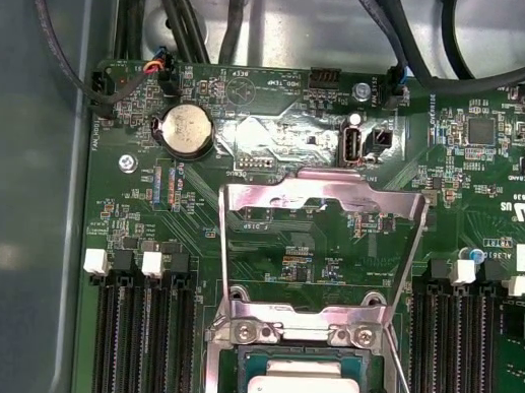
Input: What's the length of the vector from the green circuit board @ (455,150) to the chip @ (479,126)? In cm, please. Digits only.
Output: 1.5
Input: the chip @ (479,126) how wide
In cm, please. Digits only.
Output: 1.1
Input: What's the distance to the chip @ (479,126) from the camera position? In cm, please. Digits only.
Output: 16.9
